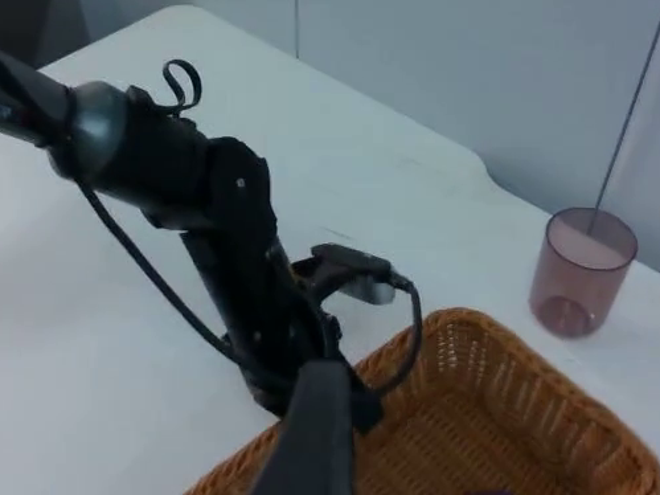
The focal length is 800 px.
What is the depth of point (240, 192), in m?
0.492
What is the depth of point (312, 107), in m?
0.949
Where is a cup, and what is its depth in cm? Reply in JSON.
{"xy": [579, 271], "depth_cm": 63.6}
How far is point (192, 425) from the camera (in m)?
0.638
